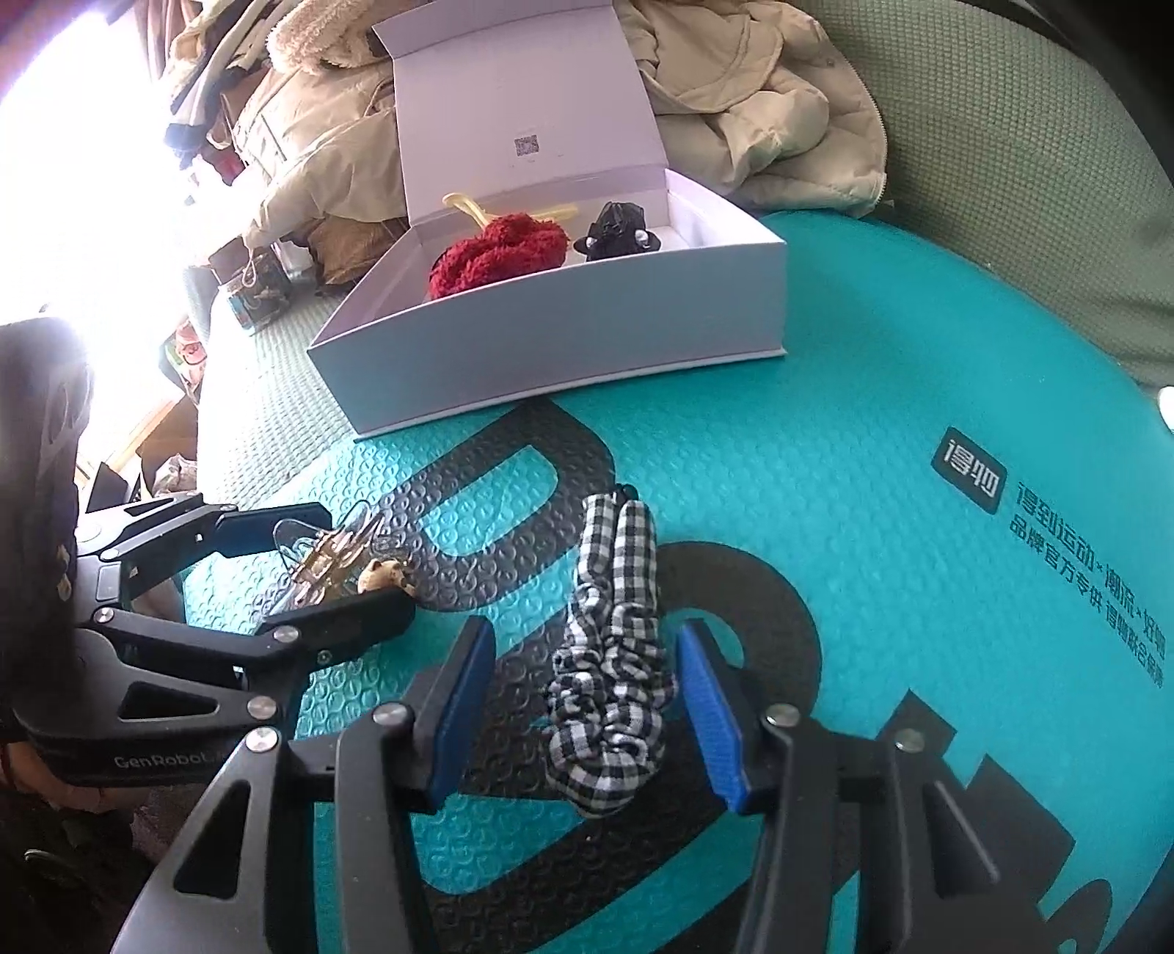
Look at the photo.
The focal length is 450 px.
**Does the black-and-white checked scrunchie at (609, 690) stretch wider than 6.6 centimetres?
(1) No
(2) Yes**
(1)

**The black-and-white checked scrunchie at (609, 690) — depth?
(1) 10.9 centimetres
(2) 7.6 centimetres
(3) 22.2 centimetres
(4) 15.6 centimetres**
(1)

